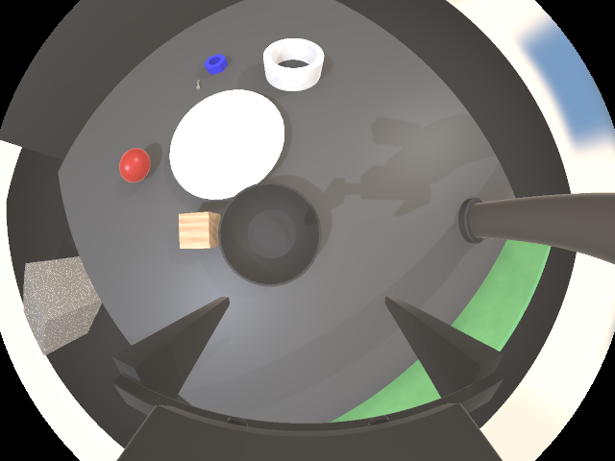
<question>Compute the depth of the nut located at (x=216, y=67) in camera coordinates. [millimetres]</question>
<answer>258mm</answer>
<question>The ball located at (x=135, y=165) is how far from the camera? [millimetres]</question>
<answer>218mm</answer>
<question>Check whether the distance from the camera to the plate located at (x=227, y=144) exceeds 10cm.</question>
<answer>yes</answer>
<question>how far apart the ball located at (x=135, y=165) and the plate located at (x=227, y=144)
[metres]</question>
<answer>0.156m</answer>
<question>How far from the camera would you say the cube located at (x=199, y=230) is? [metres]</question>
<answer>0.230m</answer>
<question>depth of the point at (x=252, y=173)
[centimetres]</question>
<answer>26.7cm</answer>
